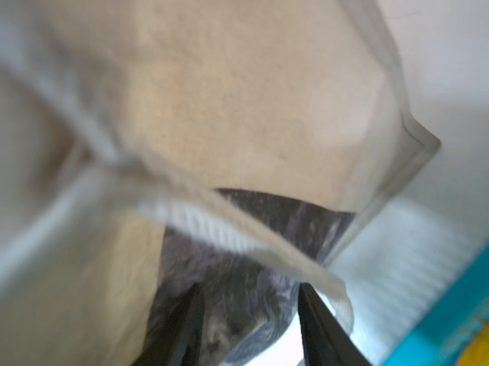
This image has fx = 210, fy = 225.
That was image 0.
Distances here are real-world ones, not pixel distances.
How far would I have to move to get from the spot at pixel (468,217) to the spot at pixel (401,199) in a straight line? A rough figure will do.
roughly 0.05m

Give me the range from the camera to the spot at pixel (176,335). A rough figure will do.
I'd say 0.07m.

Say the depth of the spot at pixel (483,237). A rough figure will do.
Close to 0.17m.

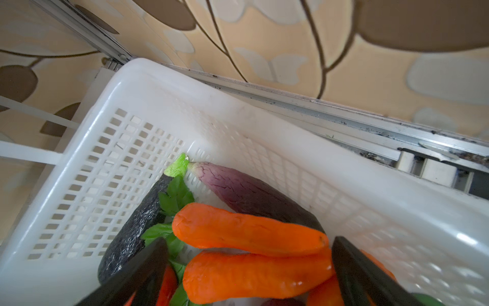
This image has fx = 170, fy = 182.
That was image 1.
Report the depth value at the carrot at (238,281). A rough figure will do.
It's roughly 0.12m from the lens.

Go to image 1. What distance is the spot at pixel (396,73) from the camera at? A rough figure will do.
Close to 0.15m.

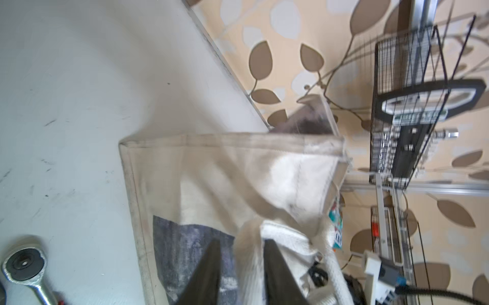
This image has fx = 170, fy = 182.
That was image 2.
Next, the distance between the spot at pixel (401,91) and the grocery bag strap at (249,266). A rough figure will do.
Looks like 0.37m.

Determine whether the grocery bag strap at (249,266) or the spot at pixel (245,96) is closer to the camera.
The grocery bag strap at (249,266), by the look of it.

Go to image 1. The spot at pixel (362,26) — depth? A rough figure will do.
The spot at pixel (362,26) sits about 0.13m away.

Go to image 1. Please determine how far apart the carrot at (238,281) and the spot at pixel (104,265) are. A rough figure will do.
Just about 0.17m.

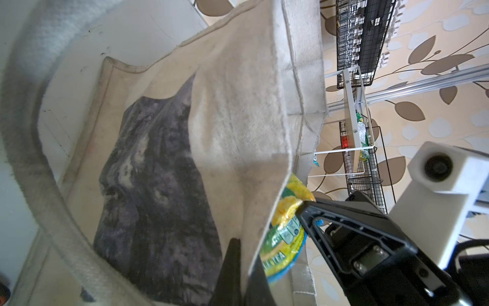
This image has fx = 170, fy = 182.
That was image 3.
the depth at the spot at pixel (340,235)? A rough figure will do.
Its depth is about 0.18m.

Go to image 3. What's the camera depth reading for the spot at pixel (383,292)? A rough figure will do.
About 0.15m from the camera.

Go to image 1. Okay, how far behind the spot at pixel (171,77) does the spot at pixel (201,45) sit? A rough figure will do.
Just about 0.13m.

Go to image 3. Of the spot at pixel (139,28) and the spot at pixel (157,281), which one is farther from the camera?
The spot at pixel (139,28), by depth.

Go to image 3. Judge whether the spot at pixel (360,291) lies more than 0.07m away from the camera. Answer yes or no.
Yes

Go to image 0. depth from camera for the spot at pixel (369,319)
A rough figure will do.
Depth: 0.21m.

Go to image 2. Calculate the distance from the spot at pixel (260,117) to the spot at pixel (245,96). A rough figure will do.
My estimate is 0.12m.

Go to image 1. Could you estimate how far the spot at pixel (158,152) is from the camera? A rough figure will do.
Roughly 0.21m.

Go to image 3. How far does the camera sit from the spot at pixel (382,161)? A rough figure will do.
It's roughly 0.73m from the lens.

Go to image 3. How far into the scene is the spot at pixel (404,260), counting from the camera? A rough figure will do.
The spot at pixel (404,260) sits about 0.15m away.

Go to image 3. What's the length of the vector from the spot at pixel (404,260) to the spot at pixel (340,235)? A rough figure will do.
0.05m or so.

